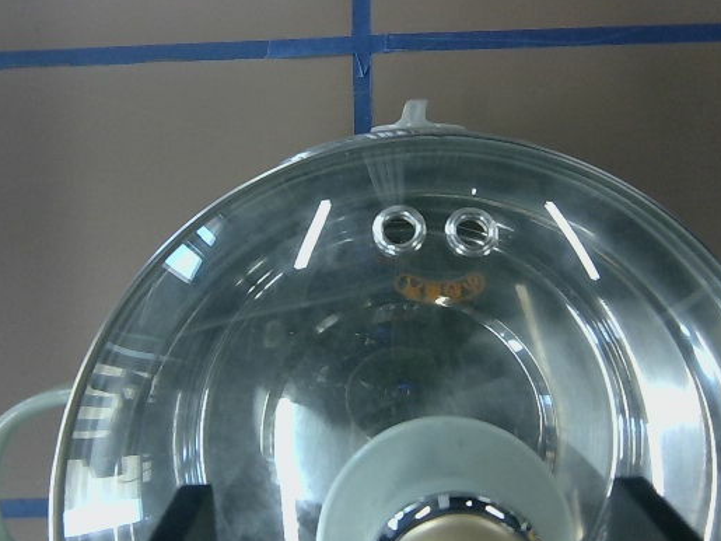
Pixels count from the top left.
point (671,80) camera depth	34 centimetres
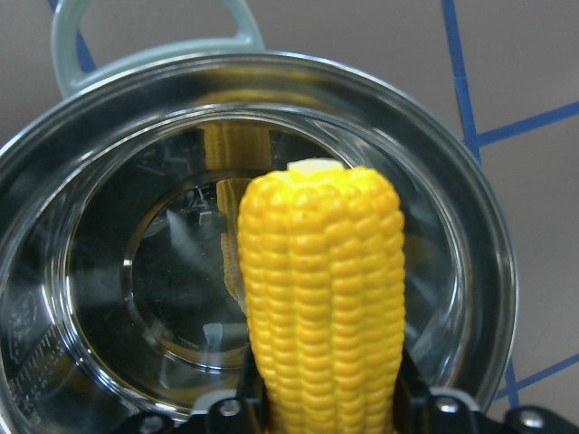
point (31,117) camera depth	25 centimetres
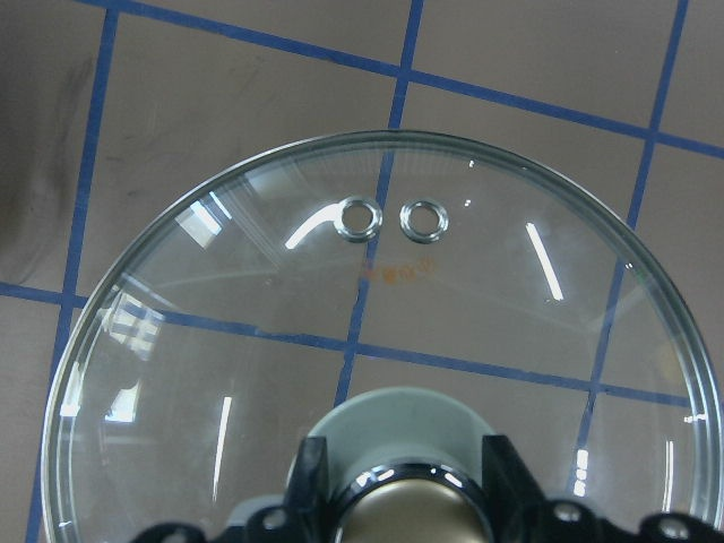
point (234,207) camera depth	21 centimetres
